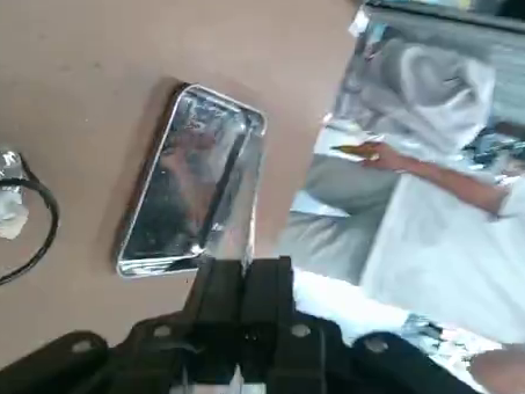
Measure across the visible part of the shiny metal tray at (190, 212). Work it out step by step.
Actual span ≈ 27.2 cm
Edges: (178, 271), (225, 96)
Apparent span = √((225 − 178)² + (271 − 96)²) = 181 px
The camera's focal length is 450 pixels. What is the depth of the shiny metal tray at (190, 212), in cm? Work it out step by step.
Depth = focal length × actual span ÷ apparent span = 450 × 27.2 ÷ 181 = 67.6 cm
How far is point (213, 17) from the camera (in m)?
0.577
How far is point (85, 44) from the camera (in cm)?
44.5
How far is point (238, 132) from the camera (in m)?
0.696
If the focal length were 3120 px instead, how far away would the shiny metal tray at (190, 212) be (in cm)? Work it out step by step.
Depth = focal length × actual span ÷ apparent span = 3120 × 27.2 ÷ 181 = 468.9 cm
